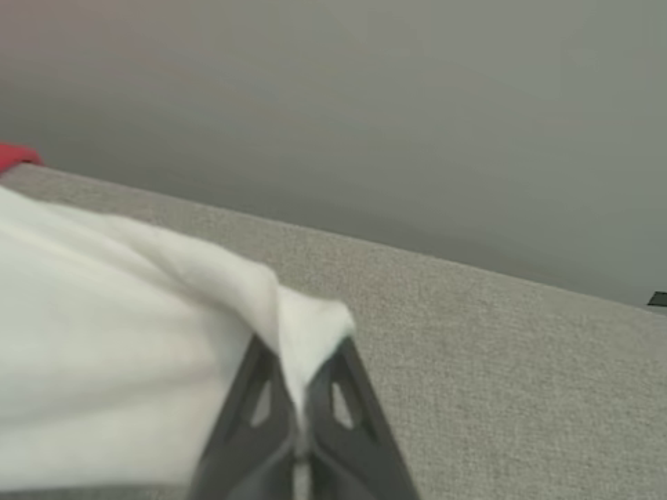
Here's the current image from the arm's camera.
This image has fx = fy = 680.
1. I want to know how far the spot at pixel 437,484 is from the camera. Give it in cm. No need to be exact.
approximately 21 centimeters
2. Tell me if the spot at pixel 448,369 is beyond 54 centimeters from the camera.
no
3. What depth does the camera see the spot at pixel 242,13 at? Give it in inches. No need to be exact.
approximately 15 inches
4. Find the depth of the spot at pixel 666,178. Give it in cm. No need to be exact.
approximately 46 centimeters
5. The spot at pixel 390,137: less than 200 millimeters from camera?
no
